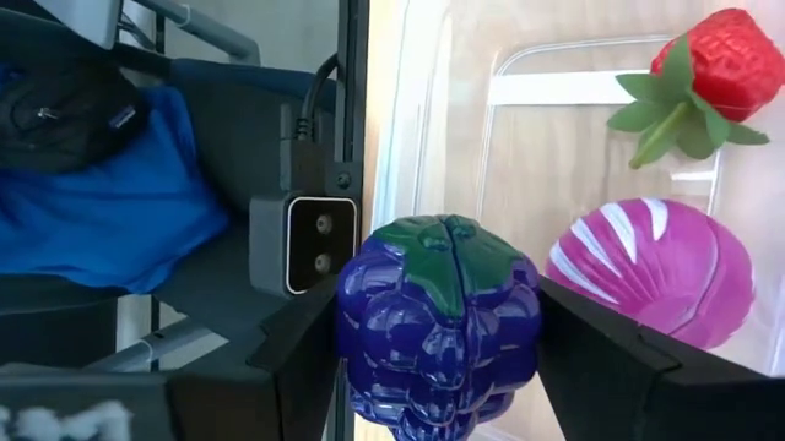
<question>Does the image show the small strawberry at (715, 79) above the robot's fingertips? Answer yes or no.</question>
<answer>Yes.</answer>
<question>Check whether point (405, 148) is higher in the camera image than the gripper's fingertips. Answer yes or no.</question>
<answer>Yes.</answer>
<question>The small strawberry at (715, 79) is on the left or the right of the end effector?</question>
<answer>From what I can see, right.</answer>
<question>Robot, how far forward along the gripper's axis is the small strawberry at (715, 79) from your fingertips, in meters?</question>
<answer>Still 0.021 meters.</answer>
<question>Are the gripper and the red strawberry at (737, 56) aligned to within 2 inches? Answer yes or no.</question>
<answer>no</answer>
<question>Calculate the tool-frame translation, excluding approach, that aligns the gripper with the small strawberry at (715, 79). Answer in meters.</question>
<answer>Go 0.079 meters right and 0.055 meters up.</answer>
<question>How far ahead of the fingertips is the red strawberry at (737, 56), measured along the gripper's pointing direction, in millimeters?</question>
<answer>20 millimeters more.</answer>
